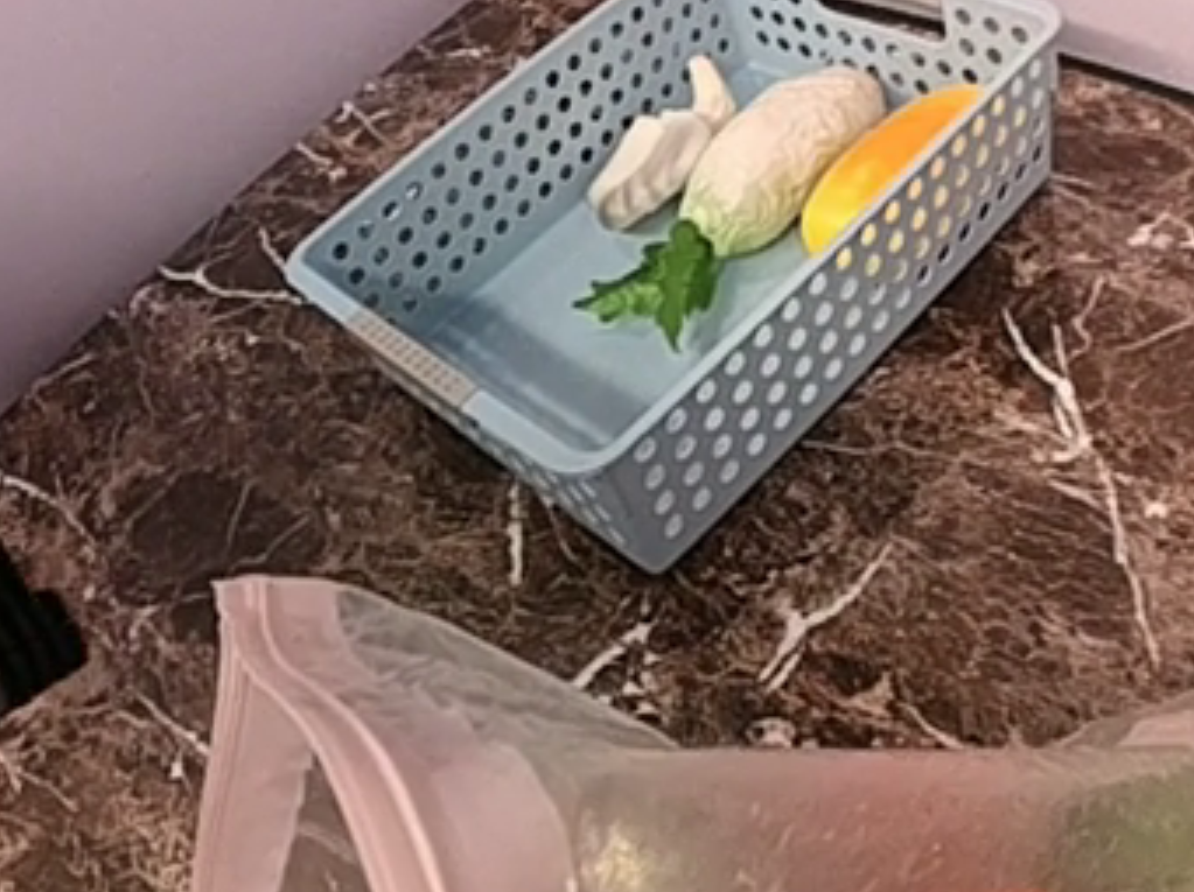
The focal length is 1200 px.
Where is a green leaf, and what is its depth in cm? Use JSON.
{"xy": [670, 288], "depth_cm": 48.5}
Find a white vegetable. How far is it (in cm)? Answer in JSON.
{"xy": [747, 187], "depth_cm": 48.8}
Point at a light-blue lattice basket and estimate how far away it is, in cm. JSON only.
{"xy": [460, 264], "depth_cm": 56.4}
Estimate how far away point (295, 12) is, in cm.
74.6
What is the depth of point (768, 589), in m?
0.422
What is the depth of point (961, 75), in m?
0.482
